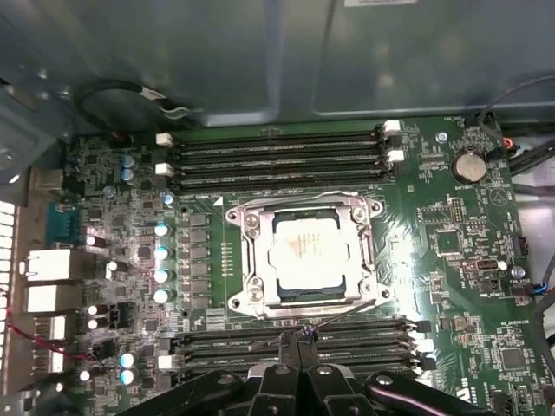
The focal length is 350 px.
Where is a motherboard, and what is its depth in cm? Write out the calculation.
Pixel: (228, 237)
Edge pixels: (89, 266), (526, 265)
Size in pixels = √((526 − 89)² + (266 − 265)²) = 437 px
Actual size ≈ 28.3 cm
Depth = focal length × actual size / size in pixels = 350 × 28.3 / 437 = 22.7 cm
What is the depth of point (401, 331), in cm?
20.9
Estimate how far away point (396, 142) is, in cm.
21.8
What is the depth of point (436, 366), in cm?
21.0
